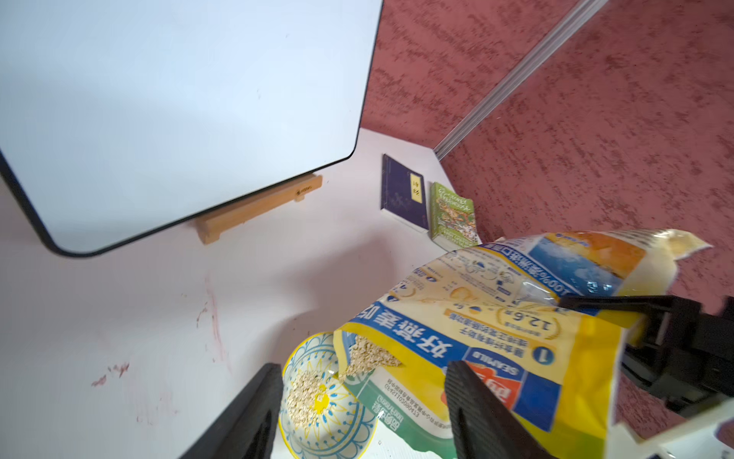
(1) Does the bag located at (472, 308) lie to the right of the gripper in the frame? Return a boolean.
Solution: True
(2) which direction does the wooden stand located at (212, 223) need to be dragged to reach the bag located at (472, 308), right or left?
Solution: Right
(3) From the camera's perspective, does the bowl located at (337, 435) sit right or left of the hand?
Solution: Left
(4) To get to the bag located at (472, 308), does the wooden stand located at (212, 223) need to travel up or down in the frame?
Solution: Down
